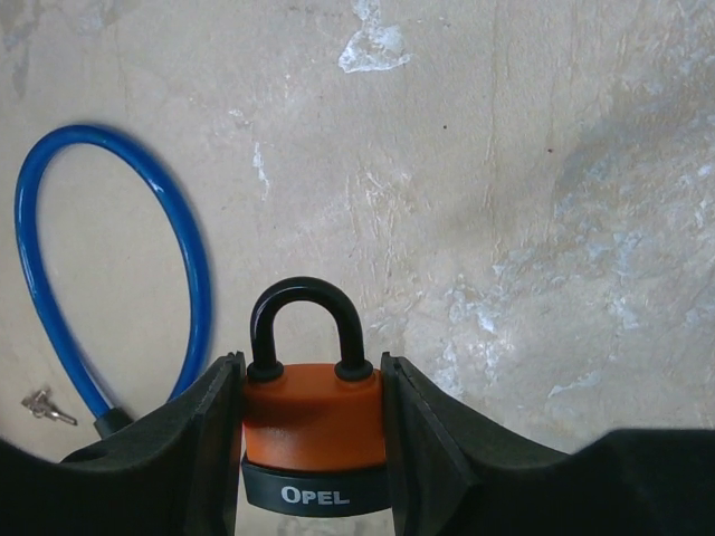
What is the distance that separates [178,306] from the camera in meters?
0.307

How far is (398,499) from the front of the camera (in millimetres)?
121

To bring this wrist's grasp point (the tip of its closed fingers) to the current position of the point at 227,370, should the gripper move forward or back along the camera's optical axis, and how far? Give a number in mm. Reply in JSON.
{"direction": "back", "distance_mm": 26}

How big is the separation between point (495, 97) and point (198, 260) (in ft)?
0.593

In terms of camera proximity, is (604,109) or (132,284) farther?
(132,284)

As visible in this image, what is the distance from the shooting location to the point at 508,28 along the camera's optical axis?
193 millimetres

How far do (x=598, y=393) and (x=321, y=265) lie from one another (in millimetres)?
143

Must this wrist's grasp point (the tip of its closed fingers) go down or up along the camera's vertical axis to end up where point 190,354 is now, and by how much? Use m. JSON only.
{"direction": "down", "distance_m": 0.027}

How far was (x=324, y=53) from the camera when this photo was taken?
22.3cm

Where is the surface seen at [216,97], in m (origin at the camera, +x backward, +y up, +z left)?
(-0.250, 0.089, 0.074)

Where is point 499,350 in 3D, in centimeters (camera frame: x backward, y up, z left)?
(-23.4, -3.9, -6.7)

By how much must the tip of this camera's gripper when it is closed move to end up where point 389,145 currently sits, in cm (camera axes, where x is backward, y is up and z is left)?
(-7.7, 8.4, -2.7)

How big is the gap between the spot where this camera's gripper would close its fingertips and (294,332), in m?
0.132

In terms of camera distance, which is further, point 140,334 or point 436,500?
point 140,334

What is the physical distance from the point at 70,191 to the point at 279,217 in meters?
0.164

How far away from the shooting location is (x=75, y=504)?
4.6cm

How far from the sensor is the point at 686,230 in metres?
0.192

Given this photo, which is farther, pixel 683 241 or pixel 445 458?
pixel 683 241

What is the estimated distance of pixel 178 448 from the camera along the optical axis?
0.074 m

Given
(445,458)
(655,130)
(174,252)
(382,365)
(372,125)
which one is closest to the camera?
(445,458)

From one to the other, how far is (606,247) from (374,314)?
0.110 meters

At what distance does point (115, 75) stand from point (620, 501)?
310 millimetres

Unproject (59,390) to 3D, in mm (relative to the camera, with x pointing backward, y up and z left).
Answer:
(-391, -104, 253)

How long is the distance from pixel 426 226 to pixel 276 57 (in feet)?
0.355

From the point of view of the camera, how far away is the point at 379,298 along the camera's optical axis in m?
0.250

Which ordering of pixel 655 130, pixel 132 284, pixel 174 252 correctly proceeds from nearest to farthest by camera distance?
pixel 655 130
pixel 174 252
pixel 132 284

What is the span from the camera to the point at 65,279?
343 millimetres
